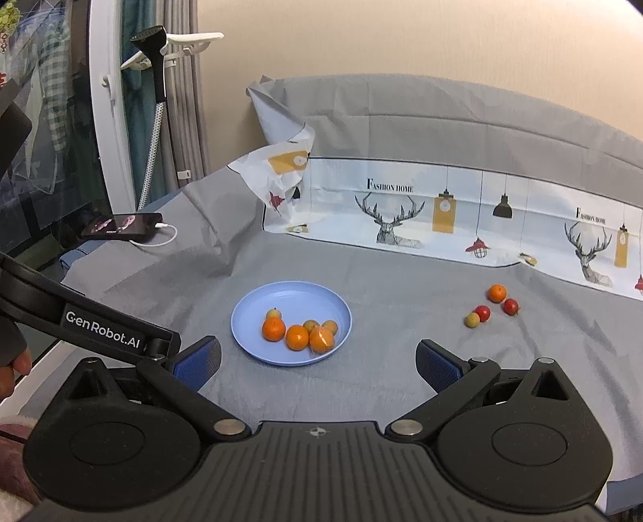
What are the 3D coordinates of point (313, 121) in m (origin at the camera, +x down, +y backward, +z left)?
(-0.410, -0.773, 0.017)

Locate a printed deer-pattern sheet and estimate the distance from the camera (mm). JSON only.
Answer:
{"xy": [422, 209], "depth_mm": 770}

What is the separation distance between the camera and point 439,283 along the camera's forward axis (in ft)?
1.95

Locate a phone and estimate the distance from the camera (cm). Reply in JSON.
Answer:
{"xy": [123, 226], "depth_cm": 43.9}

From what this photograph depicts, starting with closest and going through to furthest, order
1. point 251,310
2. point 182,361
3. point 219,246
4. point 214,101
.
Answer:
point 182,361 → point 251,310 → point 219,246 → point 214,101

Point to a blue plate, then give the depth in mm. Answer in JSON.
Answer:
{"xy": [257, 305], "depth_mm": 523}

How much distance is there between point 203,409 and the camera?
0.06 metres

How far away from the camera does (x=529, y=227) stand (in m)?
0.66

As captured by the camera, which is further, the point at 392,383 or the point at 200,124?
the point at 200,124

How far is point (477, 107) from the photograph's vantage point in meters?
0.62

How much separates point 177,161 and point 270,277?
0.68 m

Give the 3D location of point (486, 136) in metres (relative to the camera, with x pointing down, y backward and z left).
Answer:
(-0.341, -0.637, -0.429)

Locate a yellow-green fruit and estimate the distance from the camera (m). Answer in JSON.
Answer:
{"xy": [472, 320], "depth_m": 0.478}

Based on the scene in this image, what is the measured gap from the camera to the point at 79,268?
35.1 cm

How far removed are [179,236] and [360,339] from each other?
0.36 metres

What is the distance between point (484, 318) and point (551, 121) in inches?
23.13

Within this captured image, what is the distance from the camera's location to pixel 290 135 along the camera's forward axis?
30.68 inches

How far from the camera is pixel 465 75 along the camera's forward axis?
677 mm

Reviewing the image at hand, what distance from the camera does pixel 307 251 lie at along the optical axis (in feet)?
2.33

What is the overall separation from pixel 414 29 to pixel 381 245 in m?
0.68

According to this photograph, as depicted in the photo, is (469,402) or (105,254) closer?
(469,402)
